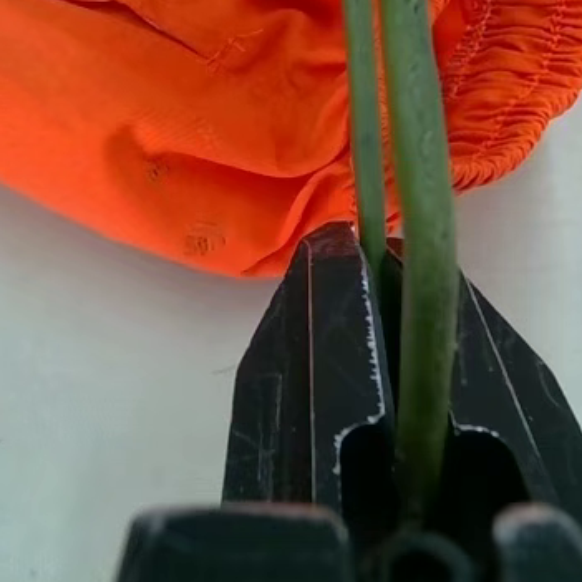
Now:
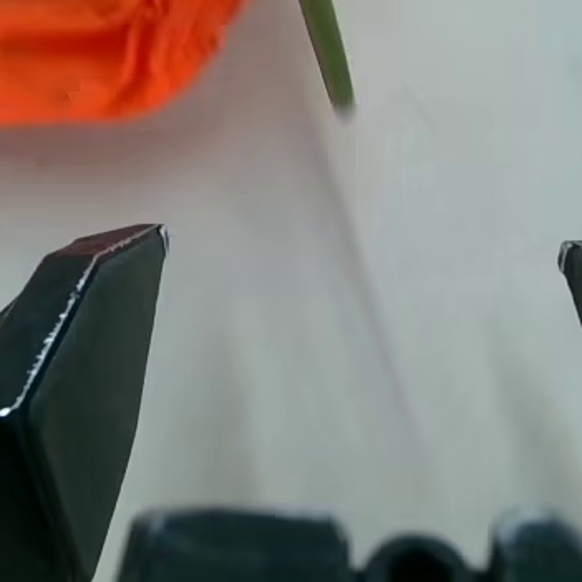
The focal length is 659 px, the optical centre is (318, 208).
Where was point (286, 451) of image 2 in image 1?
out of view
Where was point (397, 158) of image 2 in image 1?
out of view
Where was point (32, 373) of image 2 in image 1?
on the gripper
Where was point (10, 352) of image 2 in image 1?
on the gripper
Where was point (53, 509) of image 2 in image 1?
on the gripper
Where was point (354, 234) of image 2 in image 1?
[554, 339]
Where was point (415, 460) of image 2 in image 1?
out of view
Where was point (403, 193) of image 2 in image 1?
out of view
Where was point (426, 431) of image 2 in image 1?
out of view
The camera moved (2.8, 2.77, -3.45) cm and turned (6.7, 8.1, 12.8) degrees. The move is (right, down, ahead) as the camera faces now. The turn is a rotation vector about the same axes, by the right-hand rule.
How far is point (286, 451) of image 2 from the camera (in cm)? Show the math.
Match in image 1: out of view, so can't triangulate
Estimated depth: about 14.1 cm
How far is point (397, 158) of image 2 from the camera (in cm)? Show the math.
Match in image 1: out of view, so can't triangulate
Estimated depth: about 19.4 cm
